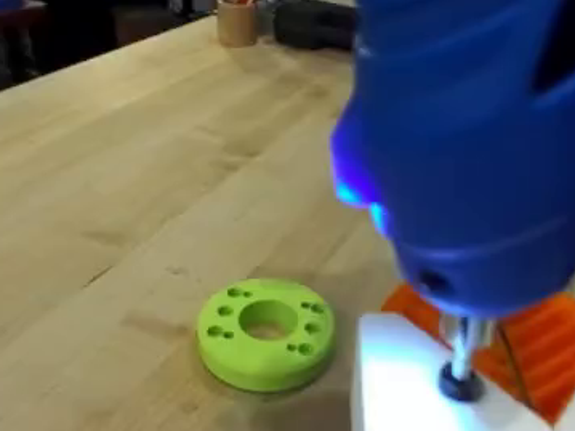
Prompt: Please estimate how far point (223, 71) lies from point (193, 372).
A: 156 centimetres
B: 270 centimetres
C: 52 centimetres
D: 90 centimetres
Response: C: 52 centimetres

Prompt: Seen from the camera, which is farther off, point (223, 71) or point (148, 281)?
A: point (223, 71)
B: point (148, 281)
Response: A: point (223, 71)

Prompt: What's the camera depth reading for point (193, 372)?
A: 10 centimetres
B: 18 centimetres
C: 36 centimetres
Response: C: 36 centimetres

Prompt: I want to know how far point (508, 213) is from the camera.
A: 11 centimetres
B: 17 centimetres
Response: A: 11 centimetres

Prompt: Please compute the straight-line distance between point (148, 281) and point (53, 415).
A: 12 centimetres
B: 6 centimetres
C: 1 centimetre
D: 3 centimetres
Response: A: 12 centimetres

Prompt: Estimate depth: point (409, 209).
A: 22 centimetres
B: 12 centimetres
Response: B: 12 centimetres

